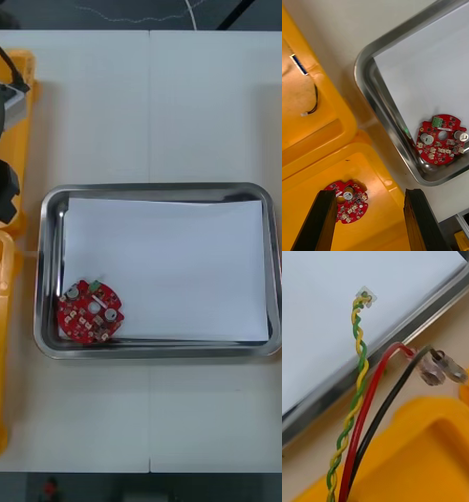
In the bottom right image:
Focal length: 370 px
At what distance from the camera does pixel 316,419 appear?

0.276 m.

Estimate the camera's range to pixel 355,273.

0.294 m.

Let me know the depth of pixel 329,315.

0.295 m.

Give the depth of pixel 337,346 relative to the camera.

0.296 m.

What's the camera's distance to pixel 331,331?

0.295 m.

Say the depth of pixel 319,449.

0.305 m.

